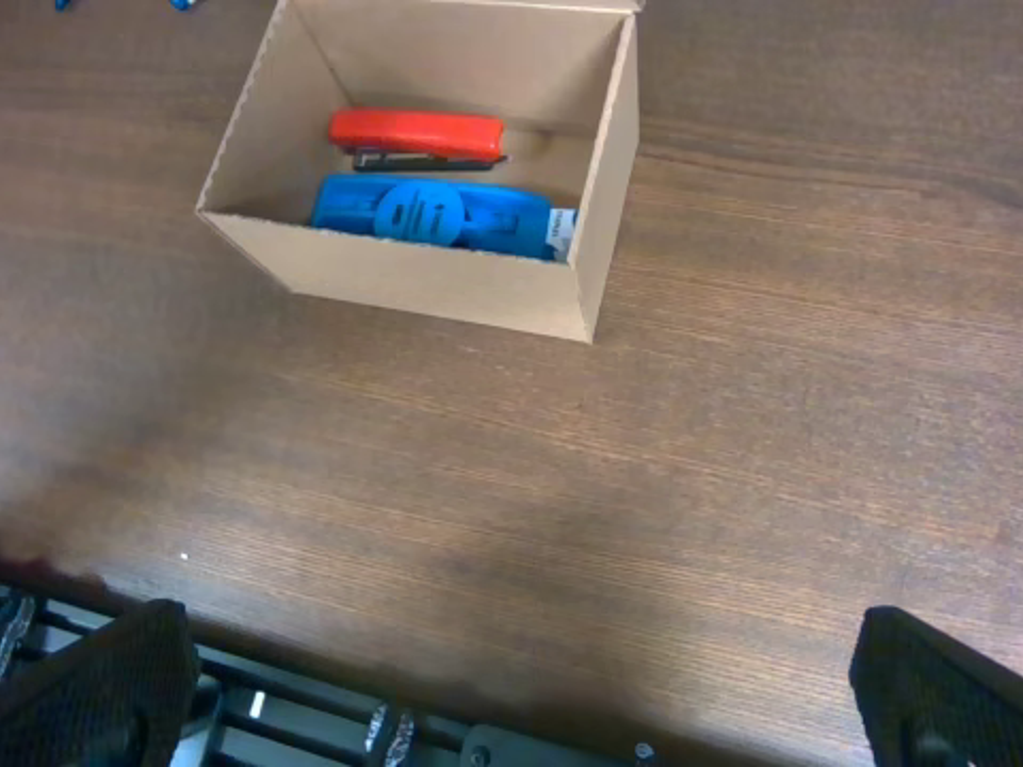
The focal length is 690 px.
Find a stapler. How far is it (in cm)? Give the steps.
Position in the image: (397, 139)
Edge pixels: (331, 140), (499, 140)
Span in the image = 499 - 331 = 168 px
Physical span ≈ 10.1 cm
Distance = focal length · physical span / span in the image = 690 · 10.1 / 168 = 41.5 cm
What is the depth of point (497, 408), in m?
0.391
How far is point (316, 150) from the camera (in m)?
0.404
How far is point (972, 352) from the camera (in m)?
0.357
